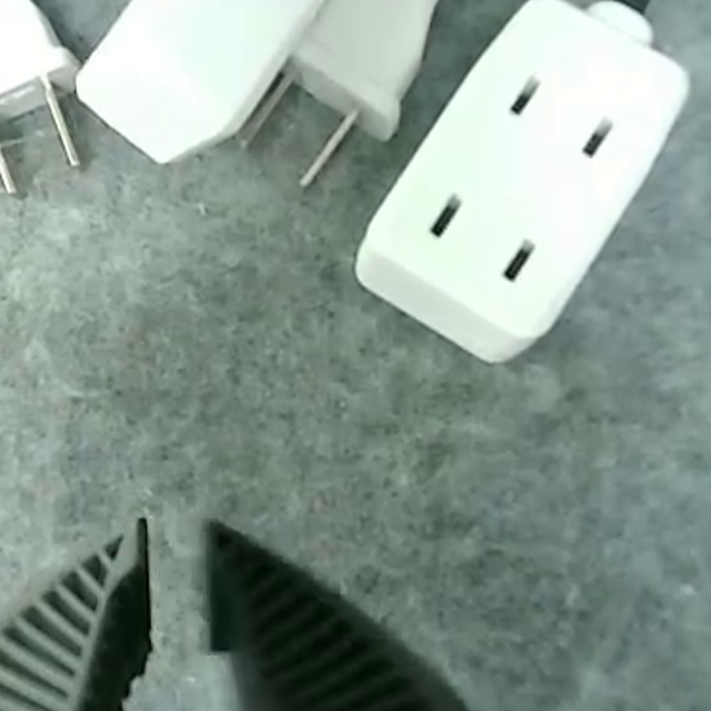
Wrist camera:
Prompt: Tell me how far into the scene the outlet block @ <520, 180> sits, measured from the camera. I need it in centimeters. Format: JSON
Response: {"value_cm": 10.2}

Prompt: What's the outlet block @ <520, 180>'s width, in centimeters? Format: JSON
Response: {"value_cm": 2.4}

Prompt: What is the longest measurement of the outlet block @ <520, 180>, in centimeters? Format: JSON
Response: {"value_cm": 5.2}

